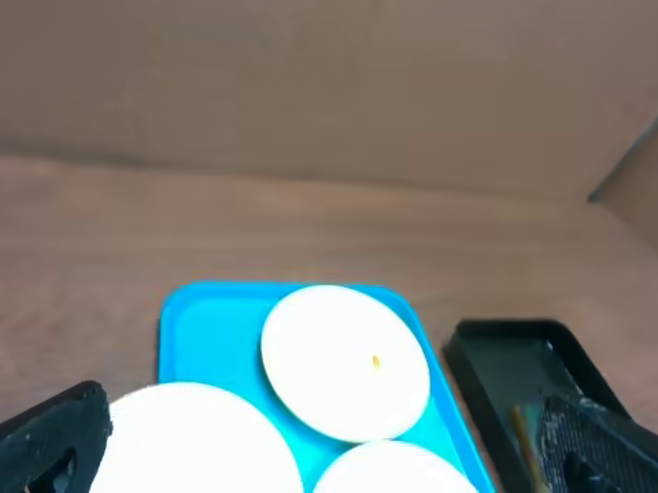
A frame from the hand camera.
jaw tip to the tray near (214, 315) distance - 0.408 m
the plate near (342, 351) left-right relation to gripper - right
approach-axis distance from fingertips to the plate near (342, 351) - 0.326 m
